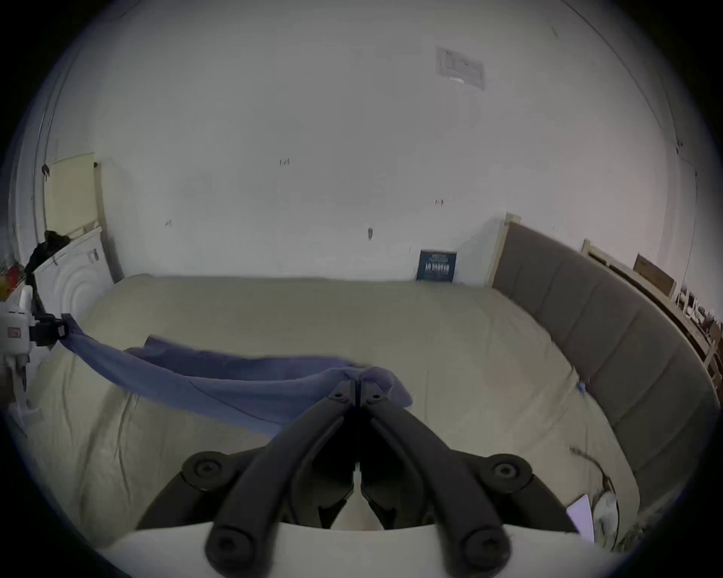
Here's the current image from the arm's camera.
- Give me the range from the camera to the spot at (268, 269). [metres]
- 0.903 metres
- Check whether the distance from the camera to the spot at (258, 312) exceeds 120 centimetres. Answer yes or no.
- no
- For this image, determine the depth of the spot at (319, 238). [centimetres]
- 85.6 centimetres
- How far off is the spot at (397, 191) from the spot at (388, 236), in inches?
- 7.5 inches
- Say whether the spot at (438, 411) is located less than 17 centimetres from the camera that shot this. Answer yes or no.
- no
